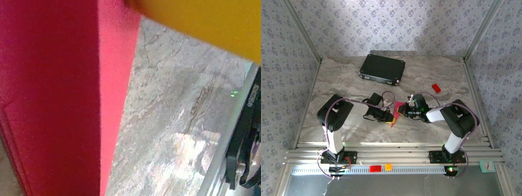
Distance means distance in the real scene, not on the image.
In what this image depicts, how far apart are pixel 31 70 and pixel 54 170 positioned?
28 millimetres

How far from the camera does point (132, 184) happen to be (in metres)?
0.128

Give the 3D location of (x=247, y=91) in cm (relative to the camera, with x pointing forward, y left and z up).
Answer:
(37.5, -13.7, 0.7)

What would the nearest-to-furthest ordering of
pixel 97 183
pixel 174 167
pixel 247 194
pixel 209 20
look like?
pixel 209 20
pixel 97 183
pixel 174 167
pixel 247 194

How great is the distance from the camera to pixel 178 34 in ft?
0.478

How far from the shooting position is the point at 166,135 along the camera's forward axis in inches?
6.08

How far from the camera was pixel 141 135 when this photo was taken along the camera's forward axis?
0.128 metres

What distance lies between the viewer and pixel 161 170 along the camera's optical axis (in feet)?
0.517

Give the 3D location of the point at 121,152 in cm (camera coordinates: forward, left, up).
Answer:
(11.4, 0.4, -2.1)

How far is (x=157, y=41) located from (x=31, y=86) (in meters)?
0.076

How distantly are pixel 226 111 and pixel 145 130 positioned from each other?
171 millimetres

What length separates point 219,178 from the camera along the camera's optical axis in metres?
0.313

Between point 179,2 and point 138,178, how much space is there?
0.322 feet

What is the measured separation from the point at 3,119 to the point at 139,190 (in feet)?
0.299

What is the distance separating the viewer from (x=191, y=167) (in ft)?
0.690

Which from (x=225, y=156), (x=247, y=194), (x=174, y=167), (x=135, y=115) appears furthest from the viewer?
(x=247, y=194)

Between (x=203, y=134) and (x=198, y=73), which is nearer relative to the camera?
(x=198, y=73)

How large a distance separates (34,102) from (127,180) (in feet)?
0.239

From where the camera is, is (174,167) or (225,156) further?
(225,156)

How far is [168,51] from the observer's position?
139mm

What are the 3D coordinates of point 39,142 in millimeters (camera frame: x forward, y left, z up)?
(66, 21, -10)

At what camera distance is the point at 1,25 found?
51 mm

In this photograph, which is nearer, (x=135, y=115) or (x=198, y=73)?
(x=135, y=115)
